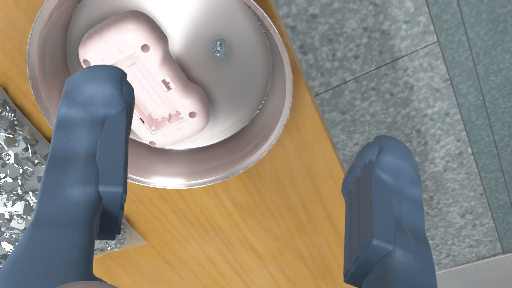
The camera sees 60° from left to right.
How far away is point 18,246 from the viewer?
70 mm

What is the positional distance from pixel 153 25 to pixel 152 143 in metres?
0.079

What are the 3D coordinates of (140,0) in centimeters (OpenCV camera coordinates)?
(-6.6, -8.2, 25.1)

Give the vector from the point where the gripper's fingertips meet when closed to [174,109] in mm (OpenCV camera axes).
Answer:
(-50, -20, 163)

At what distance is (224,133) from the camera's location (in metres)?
0.308

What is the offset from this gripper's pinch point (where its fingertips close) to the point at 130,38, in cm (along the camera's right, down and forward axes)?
(-6.6, -5.6, 12.0)

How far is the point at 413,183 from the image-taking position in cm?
11.3

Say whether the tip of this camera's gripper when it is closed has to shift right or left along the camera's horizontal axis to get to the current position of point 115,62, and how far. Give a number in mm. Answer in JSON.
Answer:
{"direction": "left", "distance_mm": 82}

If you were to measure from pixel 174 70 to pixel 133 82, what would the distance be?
0.029 metres

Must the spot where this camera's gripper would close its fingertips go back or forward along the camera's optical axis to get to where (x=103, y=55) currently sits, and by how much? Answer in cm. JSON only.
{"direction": "forward", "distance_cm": 12.6}

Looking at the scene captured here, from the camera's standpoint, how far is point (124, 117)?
0.100m

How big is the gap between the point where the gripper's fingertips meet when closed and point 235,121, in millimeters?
180

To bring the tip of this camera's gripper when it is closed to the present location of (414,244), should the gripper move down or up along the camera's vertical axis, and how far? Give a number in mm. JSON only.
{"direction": "down", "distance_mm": 24}

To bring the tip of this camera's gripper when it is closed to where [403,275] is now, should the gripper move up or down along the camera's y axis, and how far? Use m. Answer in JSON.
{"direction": "down", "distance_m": 0.029}

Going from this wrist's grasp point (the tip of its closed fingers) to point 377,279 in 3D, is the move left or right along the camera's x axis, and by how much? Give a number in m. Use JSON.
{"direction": "right", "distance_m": 0.029}

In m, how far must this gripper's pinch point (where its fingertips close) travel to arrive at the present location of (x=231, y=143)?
0.183

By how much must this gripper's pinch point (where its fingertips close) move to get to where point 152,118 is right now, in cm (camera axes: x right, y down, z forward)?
(-6.5, -1.4, 16.6)

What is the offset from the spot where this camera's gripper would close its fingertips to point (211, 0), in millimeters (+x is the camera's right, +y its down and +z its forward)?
(-23, -79, 128)

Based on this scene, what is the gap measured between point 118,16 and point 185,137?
0.083 metres

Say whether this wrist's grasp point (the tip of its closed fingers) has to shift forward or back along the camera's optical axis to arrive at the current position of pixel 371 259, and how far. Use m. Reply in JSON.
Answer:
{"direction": "back", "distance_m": 0.027}
